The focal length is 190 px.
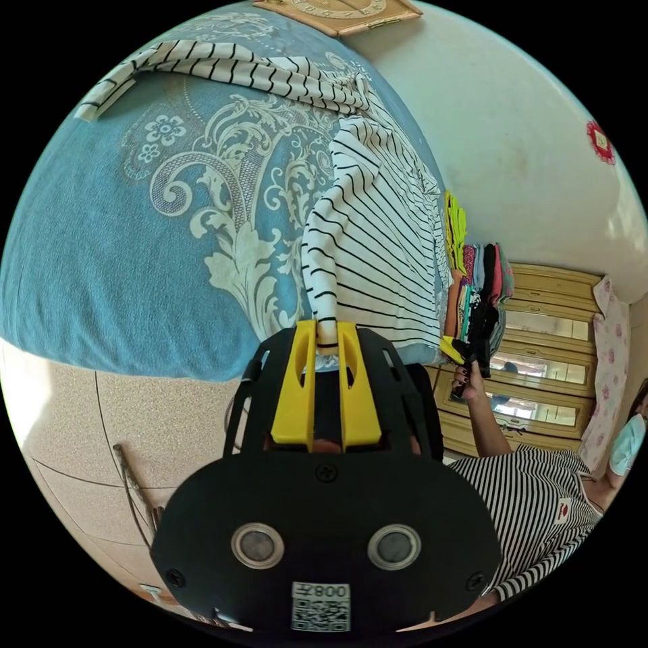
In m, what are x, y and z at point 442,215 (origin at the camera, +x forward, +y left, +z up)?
(1.050, -0.822, 0.801)

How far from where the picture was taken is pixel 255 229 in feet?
0.74

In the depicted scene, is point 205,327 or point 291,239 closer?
point 205,327

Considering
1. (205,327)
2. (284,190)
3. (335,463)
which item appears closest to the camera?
(335,463)

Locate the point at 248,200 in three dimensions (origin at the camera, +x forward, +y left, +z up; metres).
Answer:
(0.211, 0.105, 0.174)

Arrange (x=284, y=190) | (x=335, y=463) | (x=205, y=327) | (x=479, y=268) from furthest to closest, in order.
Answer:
1. (x=479, y=268)
2. (x=284, y=190)
3. (x=205, y=327)
4. (x=335, y=463)

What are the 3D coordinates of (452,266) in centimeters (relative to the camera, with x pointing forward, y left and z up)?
(130.2, -103.3, 51.6)

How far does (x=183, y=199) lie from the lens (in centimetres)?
15.2

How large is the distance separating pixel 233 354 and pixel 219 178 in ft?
0.76

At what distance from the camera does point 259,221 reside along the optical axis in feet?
0.75

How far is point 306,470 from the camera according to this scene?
4.9 centimetres

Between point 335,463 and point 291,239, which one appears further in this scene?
point 291,239

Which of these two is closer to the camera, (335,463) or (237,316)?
(335,463)

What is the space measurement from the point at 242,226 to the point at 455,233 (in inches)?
59.59

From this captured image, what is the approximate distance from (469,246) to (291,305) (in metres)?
2.34

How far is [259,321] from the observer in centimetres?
24.1

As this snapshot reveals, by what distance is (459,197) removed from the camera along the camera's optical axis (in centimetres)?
124.8

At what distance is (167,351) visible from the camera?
172 millimetres

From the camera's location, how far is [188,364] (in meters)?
0.20

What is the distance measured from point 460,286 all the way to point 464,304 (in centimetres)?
13.8

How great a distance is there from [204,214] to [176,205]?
3.8 centimetres

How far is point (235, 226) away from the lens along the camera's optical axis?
8.11 inches

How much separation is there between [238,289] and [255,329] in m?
0.06
